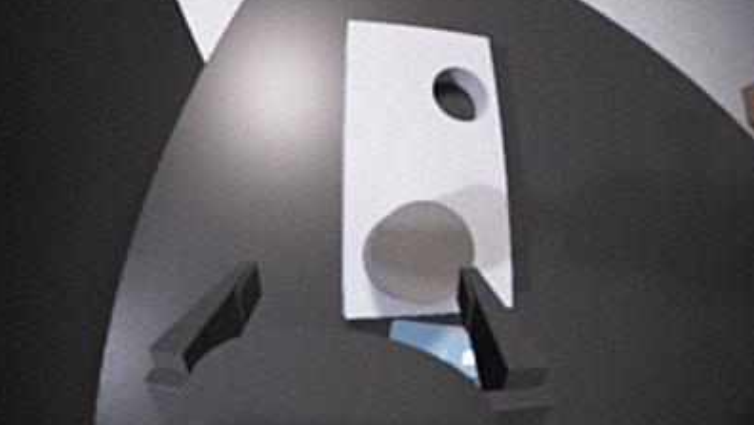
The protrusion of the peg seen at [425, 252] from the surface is 4 cm.
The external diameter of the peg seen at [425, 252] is 5 cm.
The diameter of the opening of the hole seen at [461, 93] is 4 cm.
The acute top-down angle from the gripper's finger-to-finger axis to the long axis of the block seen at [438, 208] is 88°.
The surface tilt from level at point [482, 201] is 0°.
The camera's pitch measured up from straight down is 13°.
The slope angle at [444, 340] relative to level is 0°.
